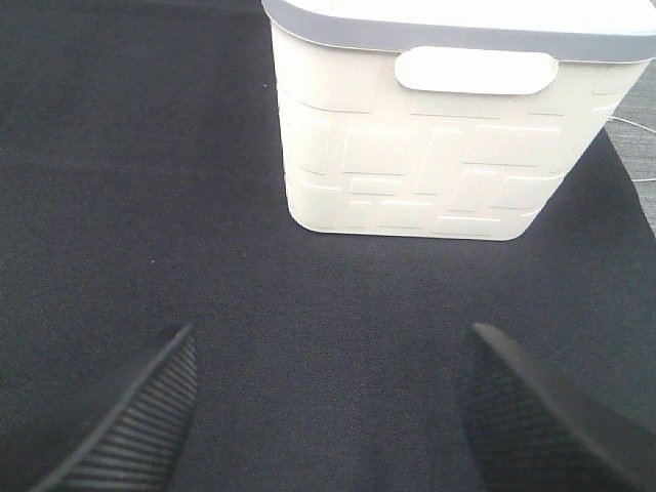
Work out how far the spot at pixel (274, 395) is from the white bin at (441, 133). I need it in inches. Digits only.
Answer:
8.3
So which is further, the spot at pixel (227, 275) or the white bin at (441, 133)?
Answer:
spot at pixel (227, 275)
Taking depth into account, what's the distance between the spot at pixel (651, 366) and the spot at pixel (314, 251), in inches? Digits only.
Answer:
10.8
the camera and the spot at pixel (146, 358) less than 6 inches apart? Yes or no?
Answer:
yes
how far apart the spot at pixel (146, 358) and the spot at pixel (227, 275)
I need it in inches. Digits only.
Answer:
12.6
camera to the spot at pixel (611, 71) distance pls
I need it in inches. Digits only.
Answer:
11.4
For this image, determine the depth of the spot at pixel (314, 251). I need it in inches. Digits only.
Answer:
17.1
